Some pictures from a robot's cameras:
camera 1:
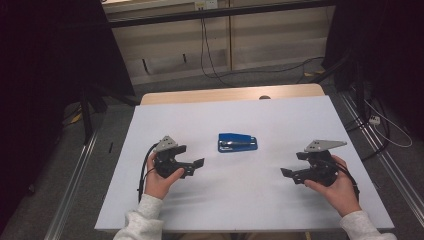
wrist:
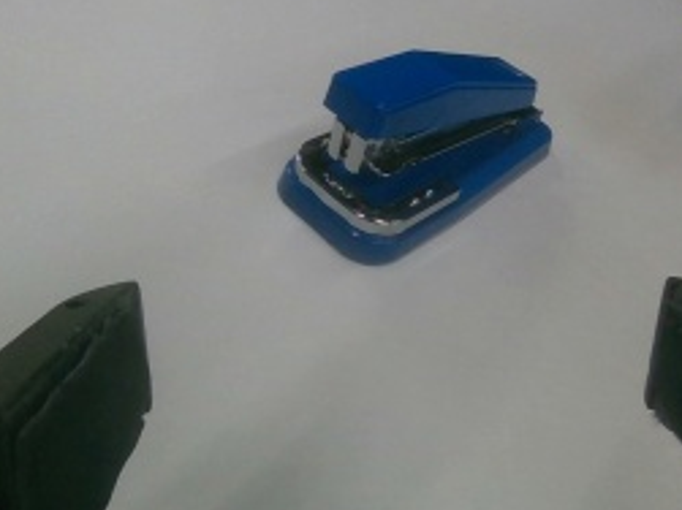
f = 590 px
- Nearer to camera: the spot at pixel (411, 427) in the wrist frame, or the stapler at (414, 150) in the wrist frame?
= spot at pixel (411, 427) in the wrist frame
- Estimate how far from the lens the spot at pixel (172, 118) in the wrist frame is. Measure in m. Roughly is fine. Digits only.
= 0.25
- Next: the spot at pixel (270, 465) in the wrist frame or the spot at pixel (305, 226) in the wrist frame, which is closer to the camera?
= spot at pixel (270, 465) in the wrist frame
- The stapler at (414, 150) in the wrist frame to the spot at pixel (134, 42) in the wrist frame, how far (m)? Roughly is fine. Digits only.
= 0.16
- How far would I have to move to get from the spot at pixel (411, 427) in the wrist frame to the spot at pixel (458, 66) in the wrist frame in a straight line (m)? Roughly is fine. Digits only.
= 0.13
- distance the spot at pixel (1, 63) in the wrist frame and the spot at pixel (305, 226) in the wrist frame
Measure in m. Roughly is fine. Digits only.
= 0.16
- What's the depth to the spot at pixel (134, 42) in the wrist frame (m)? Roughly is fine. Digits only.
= 0.29
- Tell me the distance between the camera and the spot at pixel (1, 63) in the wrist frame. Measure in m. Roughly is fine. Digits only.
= 0.26
